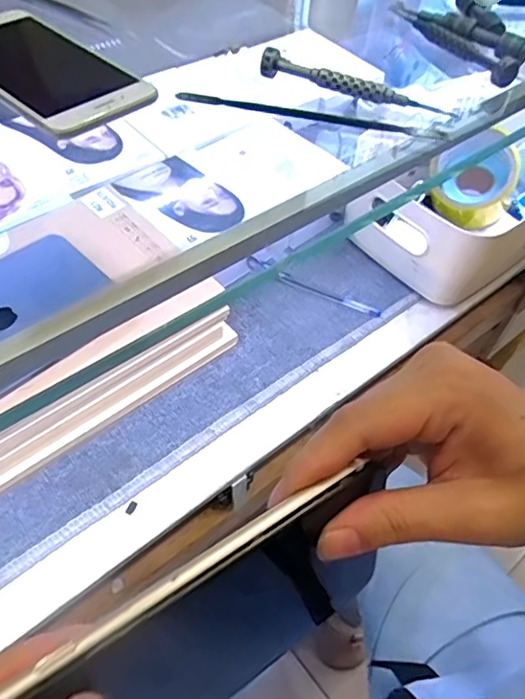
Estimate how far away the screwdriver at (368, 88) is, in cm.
35.3
